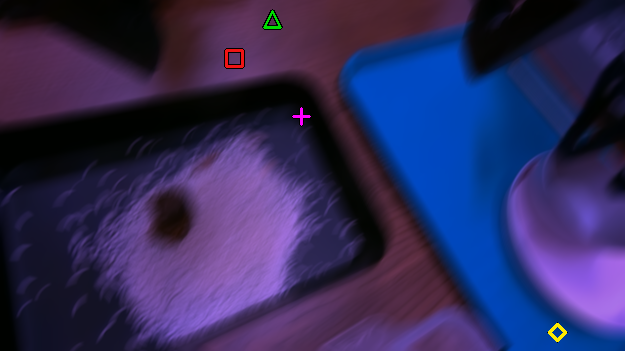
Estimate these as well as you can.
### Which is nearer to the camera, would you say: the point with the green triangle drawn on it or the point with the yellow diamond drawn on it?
The point with the yellow diamond drawn on it is in front.

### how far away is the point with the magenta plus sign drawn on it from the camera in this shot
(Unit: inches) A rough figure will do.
13 inches, roughly.

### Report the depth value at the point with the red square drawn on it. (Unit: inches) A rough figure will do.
The camera is 13 inches from the point with the red square drawn on it.

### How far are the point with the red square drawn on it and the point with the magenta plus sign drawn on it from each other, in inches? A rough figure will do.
I'd say 4 inches.

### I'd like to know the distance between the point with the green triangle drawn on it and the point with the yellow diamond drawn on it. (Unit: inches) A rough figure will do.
About 18 inches, straight-line.

